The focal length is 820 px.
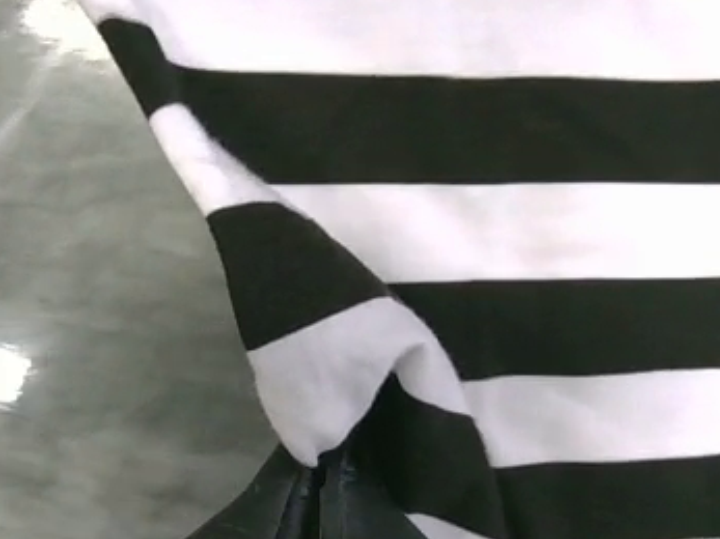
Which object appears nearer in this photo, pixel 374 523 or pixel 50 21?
pixel 374 523

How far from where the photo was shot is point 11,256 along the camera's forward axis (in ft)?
0.477

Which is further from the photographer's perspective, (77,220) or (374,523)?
(77,220)

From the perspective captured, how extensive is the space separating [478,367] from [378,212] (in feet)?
0.117

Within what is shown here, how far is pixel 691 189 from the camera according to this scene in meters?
0.162

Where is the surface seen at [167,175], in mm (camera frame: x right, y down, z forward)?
(-35, -17, 149)

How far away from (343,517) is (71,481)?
0.075 m

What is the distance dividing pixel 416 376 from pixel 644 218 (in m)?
0.056

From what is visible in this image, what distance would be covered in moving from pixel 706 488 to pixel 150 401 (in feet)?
0.373

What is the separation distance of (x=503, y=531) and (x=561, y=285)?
0.165 ft

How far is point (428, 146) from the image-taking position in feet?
0.508

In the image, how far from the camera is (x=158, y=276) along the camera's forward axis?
15.0 centimetres

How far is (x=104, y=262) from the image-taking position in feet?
0.485

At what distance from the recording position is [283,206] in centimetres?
15.0

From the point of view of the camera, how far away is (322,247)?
14.8 centimetres

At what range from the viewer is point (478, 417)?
158mm

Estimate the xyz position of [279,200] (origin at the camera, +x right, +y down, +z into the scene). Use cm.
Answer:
(-1.5, -1.2, 15.1)

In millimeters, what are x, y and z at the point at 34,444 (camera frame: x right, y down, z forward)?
(-60, 32, 148)

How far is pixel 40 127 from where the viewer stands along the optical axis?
0.474 feet

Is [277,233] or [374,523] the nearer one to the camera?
[374,523]
